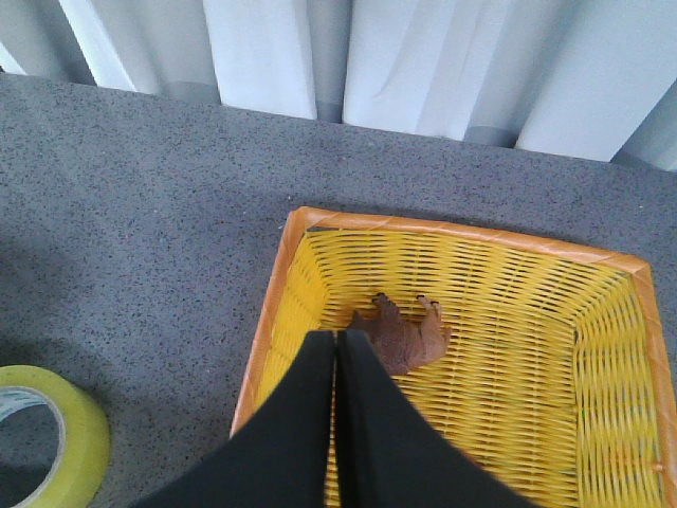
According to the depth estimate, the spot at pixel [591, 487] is 37 centimetres from the camera.
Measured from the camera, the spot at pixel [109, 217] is 48 centimetres away.
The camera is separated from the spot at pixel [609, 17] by 39 centimetres.
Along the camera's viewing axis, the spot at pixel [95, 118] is 53 centimetres out.
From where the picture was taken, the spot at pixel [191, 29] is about 49 centimetres away.
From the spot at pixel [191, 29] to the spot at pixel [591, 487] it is 50 centimetres.
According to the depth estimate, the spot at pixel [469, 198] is 51 centimetres from the camera.
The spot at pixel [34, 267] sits 45 centimetres from the camera.
